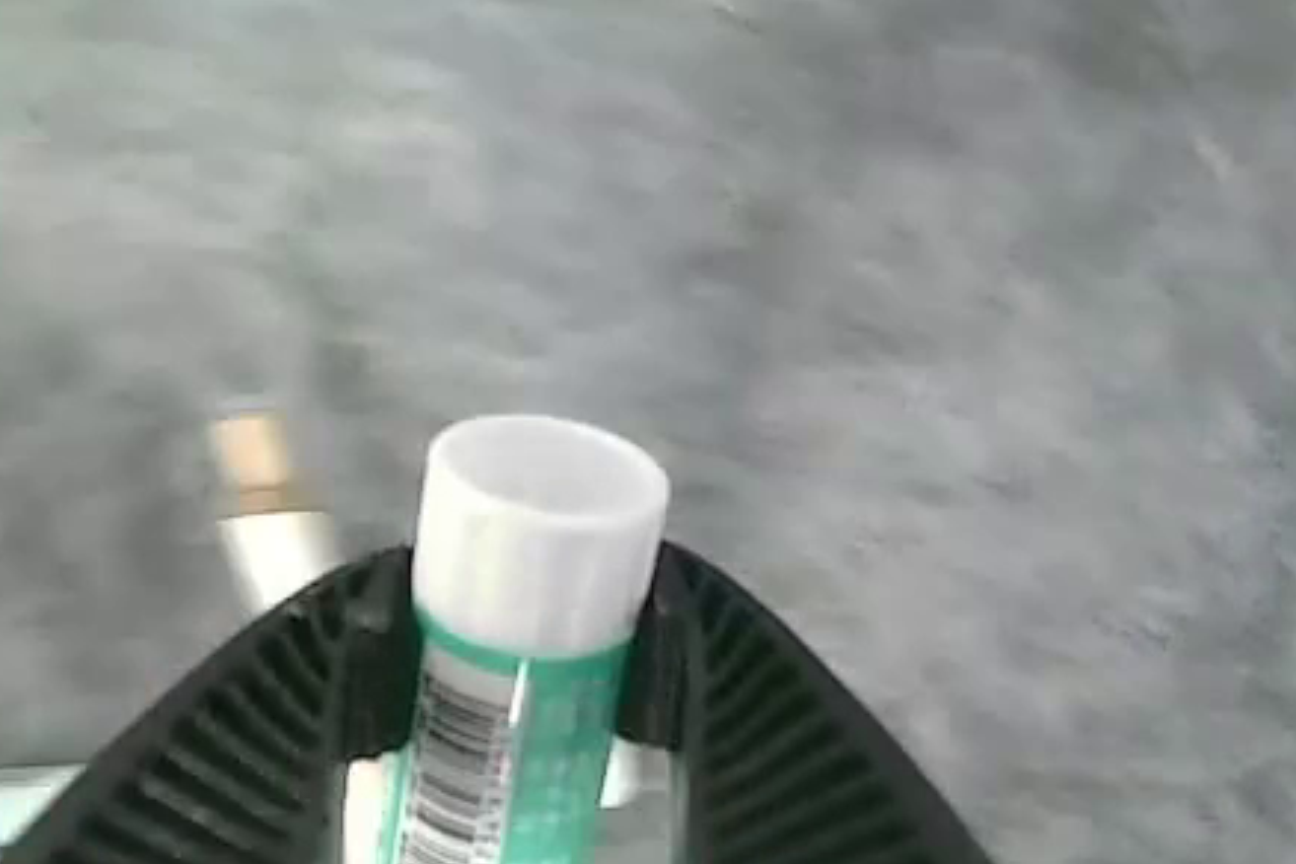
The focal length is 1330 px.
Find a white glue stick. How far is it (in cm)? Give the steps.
Location: (542, 507)
Edge pixels: (410, 743), (603, 775)
Size in the image = √((603 − 410)² + (775 − 743)²) = 196 px
Physical size ≈ 1.8 cm
Distance from the camera = focal length × physical size / size in the image = 1330 × 1.8 / 196 = 12.2 cm
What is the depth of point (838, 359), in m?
0.186
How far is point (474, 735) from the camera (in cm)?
11.9
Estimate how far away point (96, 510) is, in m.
0.211
